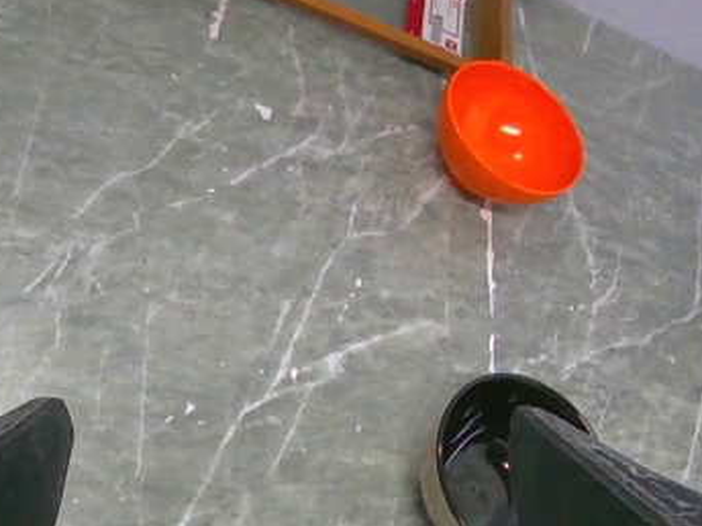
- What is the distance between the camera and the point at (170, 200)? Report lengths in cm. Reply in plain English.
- Seen from the camera, the point at (170, 200) lies at a depth of 47.7 centimetres.
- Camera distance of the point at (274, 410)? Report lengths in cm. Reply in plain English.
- From where the picture was taken, the point at (274, 410) is about 44.0 centimetres away.
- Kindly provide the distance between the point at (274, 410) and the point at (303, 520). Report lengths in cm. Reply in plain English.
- From the point at (274, 410) to the point at (303, 520) it is 6.2 centimetres.
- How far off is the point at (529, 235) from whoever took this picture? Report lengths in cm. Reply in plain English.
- The estimated depth of the point at (529, 235) from the camera is 60.6 centimetres.
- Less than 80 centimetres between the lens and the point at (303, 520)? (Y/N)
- Y.
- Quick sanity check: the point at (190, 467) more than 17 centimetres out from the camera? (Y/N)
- Y.
